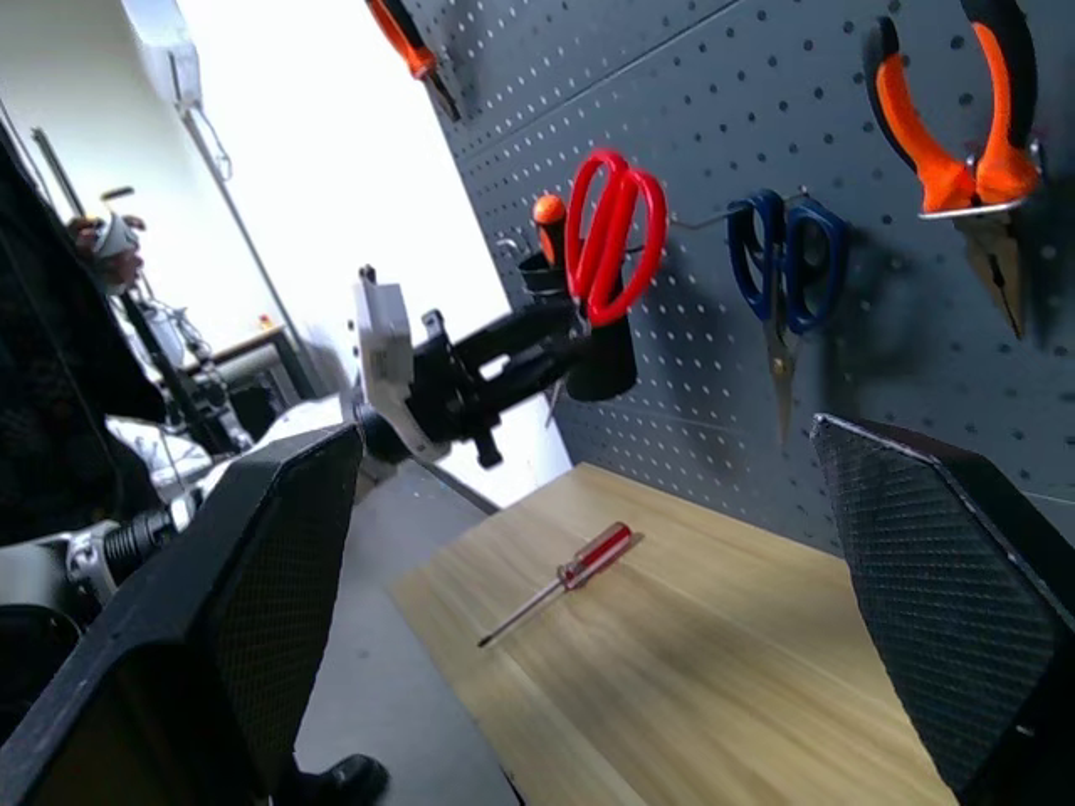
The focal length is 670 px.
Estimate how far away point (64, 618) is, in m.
0.341
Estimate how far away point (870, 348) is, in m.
0.371
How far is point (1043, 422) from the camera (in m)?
0.315
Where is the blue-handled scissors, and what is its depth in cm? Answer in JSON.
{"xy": [800, 251], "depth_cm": 36.9}
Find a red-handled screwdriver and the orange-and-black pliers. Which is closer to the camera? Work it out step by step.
Red-handled screwdriver: at (617, 538), depth: about 62.5 cm
Orange-and-black pliers: at (1001, 177), depth: about 24.7 cm
Compare the depths: 24.7 < 62.5
Closer: orange-and-black pliers
